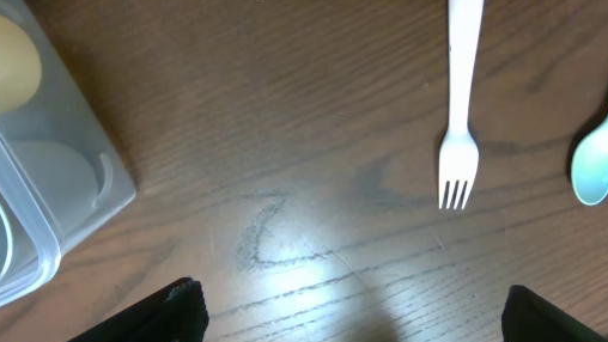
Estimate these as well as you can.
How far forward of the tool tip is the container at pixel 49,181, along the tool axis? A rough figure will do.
Estimated 0.10 m.

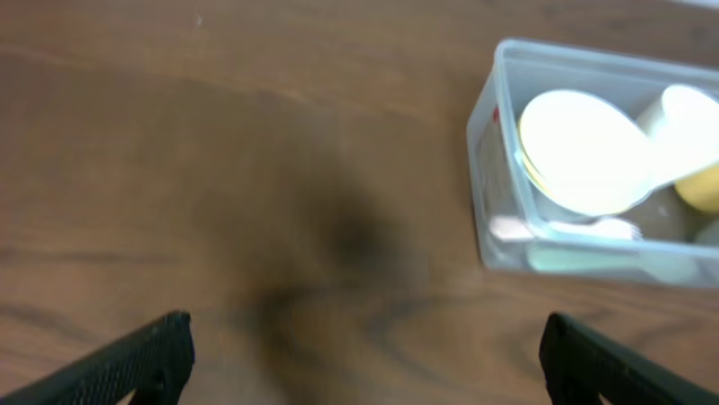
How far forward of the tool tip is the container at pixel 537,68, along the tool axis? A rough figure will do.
Estimated 0.27 m.

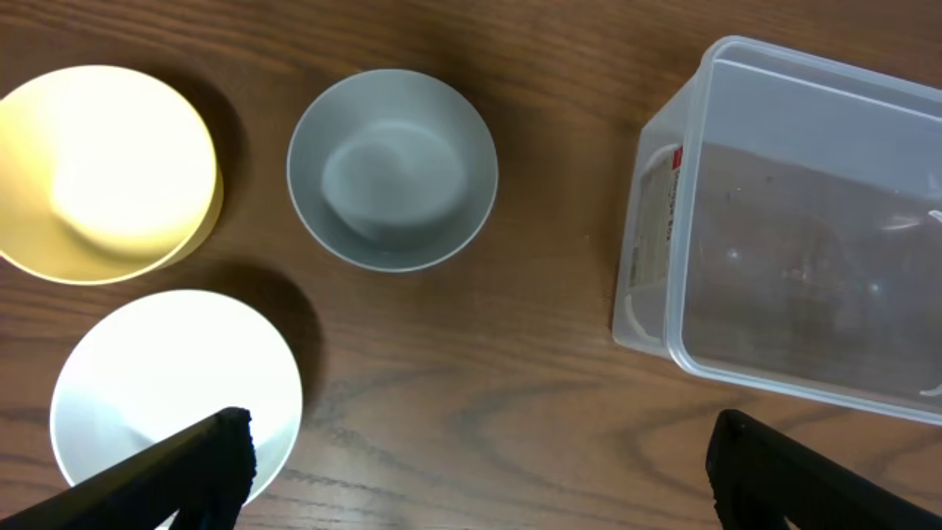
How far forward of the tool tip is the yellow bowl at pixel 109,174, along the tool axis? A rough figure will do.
Estimated 0.22 m.

